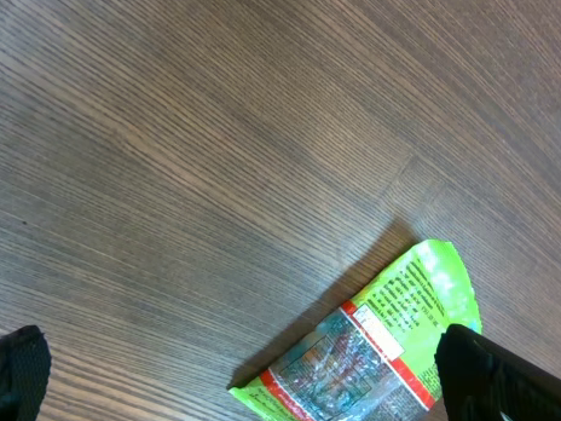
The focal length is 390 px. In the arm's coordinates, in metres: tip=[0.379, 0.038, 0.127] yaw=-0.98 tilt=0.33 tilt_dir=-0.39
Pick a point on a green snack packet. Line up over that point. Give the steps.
Green snack packet: at (356, 375)
Spot straight below the gripper: (177, 201)
Gap right in the picture ≈ 0.117 m
Gap up in the picture ≈ -0.128 m
Picture right, in the arm's axes = (cos(yaw), sin(yaw)) = (cos(-0.98), sin(-0.98)) = (0.557, -0.830)
Picture up, in the arm's axes = (-sin(yaw), cos(yaw)) = (0.830, 0.557)
Move = gap right × picture right + gap up × picture up = 0.117 × (0.557, -0.830) + (-0.128) × (0.830, 0.557) = (-0.041, -0.168) m
Target = tip + move = (0.379, 0.038) + (-0.041, -0.168) = (0.338, -0.130) m
Length of the move = √((-0.041)² + (-0.168)²) = 0.173 m
Lined up before the move (within 0.02 m)? 0.173 ≥ 0.02, so no
